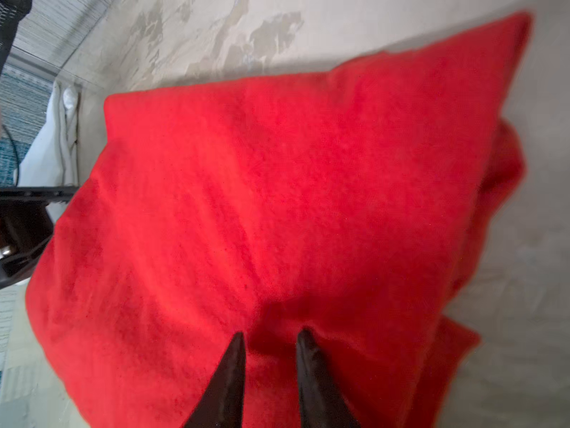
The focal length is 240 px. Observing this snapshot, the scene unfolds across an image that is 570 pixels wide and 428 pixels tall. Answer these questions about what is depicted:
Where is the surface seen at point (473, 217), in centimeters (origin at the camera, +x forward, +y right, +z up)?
(7.7, 5.8, -0.1)

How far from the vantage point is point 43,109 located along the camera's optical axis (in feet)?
1.729

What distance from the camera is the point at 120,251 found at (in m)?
0.155

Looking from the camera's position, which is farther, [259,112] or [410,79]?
[259,112]

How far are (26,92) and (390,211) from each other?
0.790 metres

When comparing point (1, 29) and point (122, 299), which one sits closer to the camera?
point (122, 299)

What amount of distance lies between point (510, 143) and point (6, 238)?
26.7 cm

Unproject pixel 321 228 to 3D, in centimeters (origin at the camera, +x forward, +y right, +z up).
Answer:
(9.6, 1.4, -0.5)

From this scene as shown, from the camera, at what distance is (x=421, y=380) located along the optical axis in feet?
0.258

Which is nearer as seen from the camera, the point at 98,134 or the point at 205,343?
the point at 205,343

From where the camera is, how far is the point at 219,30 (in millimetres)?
166

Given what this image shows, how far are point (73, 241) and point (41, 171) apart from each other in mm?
274

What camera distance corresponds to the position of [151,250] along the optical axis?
0.135 metres

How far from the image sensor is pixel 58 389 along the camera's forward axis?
0.851ft

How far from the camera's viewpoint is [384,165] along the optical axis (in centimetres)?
8.5

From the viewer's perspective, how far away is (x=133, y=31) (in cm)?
26.1

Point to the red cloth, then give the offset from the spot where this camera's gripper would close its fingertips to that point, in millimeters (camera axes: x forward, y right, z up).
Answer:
(266, 186), offset (9, -2, 61)

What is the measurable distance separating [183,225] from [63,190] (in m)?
0.119
